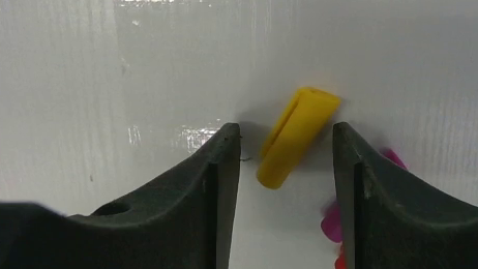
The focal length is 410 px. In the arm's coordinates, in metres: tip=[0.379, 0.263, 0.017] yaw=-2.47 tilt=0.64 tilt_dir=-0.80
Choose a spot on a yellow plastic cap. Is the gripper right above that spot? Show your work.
Yellow plastic cap: at (310, 108)
Going straight down, the gripper lands at: (286, 131)
Gap right in the image ≈ 0.009 m
Gap up in the image ≈ 0.011 m
Image right, in the arm's axes = (cos(yaw), sin(yaw)) = (cos(-2.47), sin(-2.47)) = (-0.783, -0.622)
Image up, in the arm's axes = (-sin(yaw), cos(yaw)) = (0.622, -0.783)
Move = gap right * image right + gap up * image up = 0.009 * (-0.783, -0.622) + 0.011 * (0.622, -0.783) = (0.000, -0.014) m
Goal = tip + move = (0.379, 0.263) + (0.000, -0.014) = (0.379, 0.249) m
Length of the move = sqrt(0.000^2 + (-0.014)^2) = 0.014 m
Lined up (within 0.02 m)? 0.014 < 0.02, so yes
